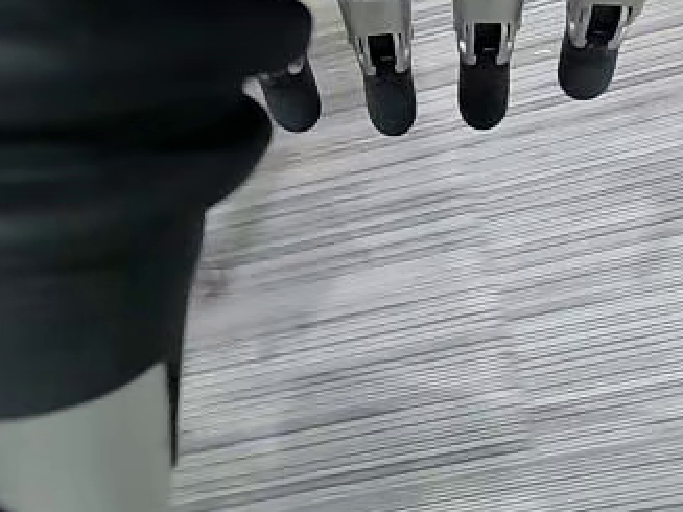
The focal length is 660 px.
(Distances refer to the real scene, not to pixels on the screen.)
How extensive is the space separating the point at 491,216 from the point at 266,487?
1.187 ft

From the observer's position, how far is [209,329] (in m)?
0.758

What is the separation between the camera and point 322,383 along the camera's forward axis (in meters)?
0.706

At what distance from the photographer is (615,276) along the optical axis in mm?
628

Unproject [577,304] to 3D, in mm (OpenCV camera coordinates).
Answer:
(235, 48, 636)

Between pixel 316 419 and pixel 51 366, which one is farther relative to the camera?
pixel 316 419

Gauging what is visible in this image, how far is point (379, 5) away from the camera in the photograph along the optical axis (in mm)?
139

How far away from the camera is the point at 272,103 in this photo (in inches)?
6.82

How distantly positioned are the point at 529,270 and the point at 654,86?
0.772ft

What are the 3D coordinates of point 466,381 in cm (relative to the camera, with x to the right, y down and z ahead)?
(12.6, 12.5, 65.9)

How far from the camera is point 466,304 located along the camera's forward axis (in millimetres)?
672

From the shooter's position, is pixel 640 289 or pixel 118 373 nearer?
pixel 118 373

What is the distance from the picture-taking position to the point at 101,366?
0.069m

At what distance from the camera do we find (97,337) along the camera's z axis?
6.8 cm

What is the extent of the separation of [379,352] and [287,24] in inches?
25.19

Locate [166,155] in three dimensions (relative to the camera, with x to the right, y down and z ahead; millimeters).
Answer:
(-16, -9, 62)

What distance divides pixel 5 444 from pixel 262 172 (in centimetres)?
71.8

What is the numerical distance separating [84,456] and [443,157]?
663mm

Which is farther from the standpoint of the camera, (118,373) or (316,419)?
(316,419)

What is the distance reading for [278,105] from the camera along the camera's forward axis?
0.176 metres

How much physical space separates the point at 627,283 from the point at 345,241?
298 mm
